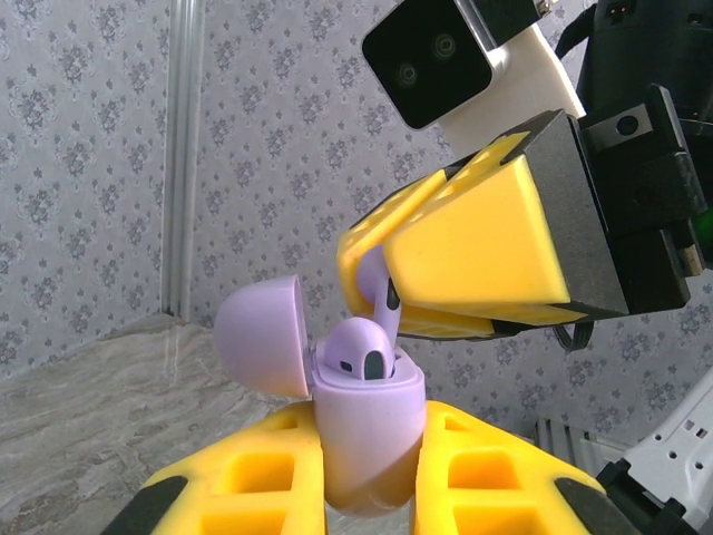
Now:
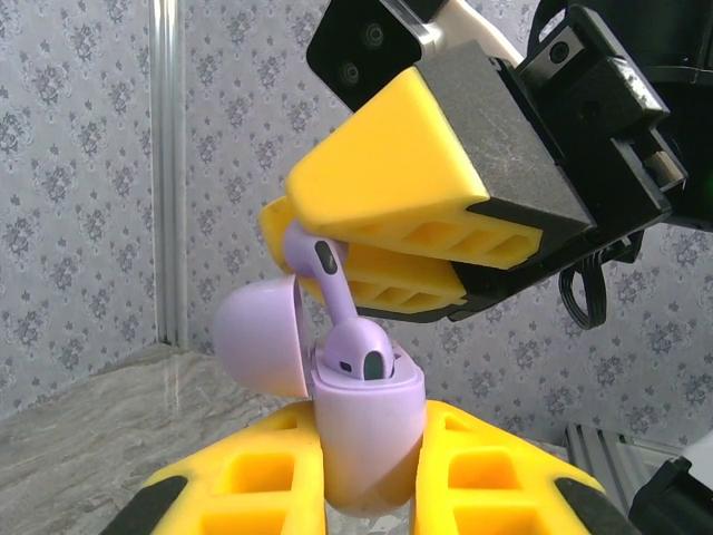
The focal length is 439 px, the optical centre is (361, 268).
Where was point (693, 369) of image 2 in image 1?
[657, 377]
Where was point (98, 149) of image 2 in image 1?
[116, 127]
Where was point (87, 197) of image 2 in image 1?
[103, 172]
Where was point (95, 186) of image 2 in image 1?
[111, 162]
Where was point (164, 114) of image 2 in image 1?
[180, 95]
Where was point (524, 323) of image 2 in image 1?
hidden
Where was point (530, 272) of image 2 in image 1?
moved
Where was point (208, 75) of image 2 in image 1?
[225, 60]
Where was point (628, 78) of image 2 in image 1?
moved
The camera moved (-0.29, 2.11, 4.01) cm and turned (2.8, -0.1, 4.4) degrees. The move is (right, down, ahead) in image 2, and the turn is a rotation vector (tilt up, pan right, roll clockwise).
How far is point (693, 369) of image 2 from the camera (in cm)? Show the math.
In image 1: (657, 377)
Lens distortion: small
Without the rotation = (657, 377) rotated by (-2.8, 0.1, -4.4) degrees = (670, 377)
Disparity in x = 670 - 693 = -23 px
Pixels from centre = 670 - 361 = 309 px
Depth = (focal length · move right - pixels from centre · move ahead) / disparity = (439 · (-0.29) - 309 · 4.01) / (-23) = (-127.31 - 1239.09) / (-23) = -1366.4 / (-23) = 59.4 cm
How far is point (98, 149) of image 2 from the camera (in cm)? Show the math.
In image 1: (116, 127)
Lens distortion: small
Without the rotation = (116, 127) rotated by (-2.8, 0.1, -4.4) degrees = (111, 169)
Disparity in y = 169 - 149 = 20 px
Pixels from centre = 169 - 268 = -99 px
Depth = (focal length · move down - pixels from centre · move ahead) / disparity = (439 · 2.11 - (-99) · 4.01) / 20 = (926.29 - (-396.99)) / 20 = 1323.28 / 20 = 66.2 cm
